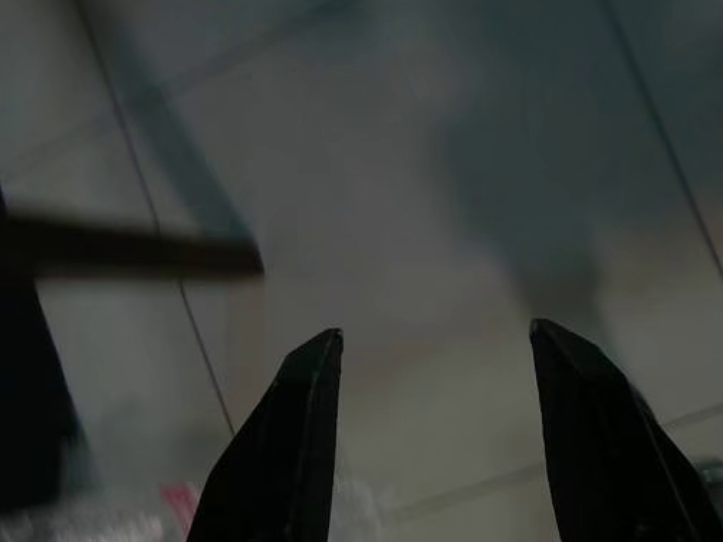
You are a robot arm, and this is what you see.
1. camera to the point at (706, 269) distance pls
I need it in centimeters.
53.1
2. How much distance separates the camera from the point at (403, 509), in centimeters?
62.2
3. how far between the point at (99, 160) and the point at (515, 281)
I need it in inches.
22.3
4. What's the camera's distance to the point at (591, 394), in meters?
0.081
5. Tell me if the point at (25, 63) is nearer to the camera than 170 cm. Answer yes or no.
Yes
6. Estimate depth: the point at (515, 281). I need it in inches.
22.9
